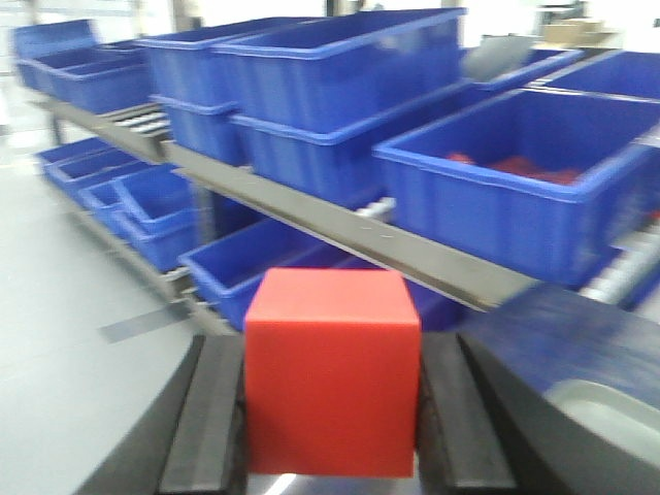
The depth at the grey tray located at 608,407 is 46.2cm.
The width of the red block located at 332,372 is 3.5cm.
Of the two, the steel worktop located at 557,321 and the red block located at 332,372, the farther is the steel worktop.
